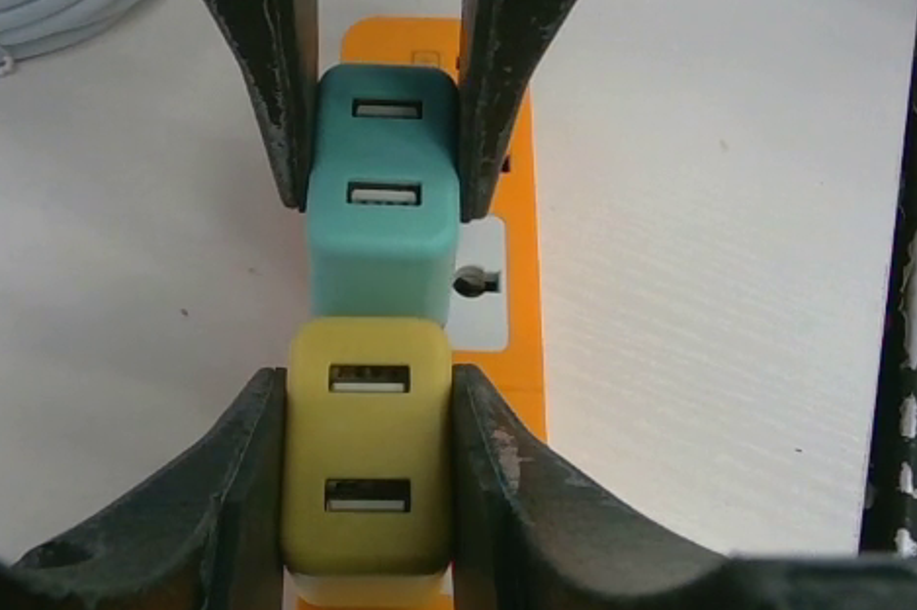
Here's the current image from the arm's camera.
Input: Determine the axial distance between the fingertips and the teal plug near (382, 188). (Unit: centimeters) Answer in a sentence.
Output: Measured along the approach axis, the fingertips are short of the teal plug near (382, 188) by 2.1 centimeters.
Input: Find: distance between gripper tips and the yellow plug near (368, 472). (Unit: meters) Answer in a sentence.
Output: The distance from the fingertips to the yellow plug near (368, 472) is 0.029 meters.
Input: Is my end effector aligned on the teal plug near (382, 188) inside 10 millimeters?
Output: No
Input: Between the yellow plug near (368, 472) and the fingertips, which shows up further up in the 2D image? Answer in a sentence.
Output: In the 2D image, the fingertips appear further up.
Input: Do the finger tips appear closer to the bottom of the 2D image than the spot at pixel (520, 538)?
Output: No.
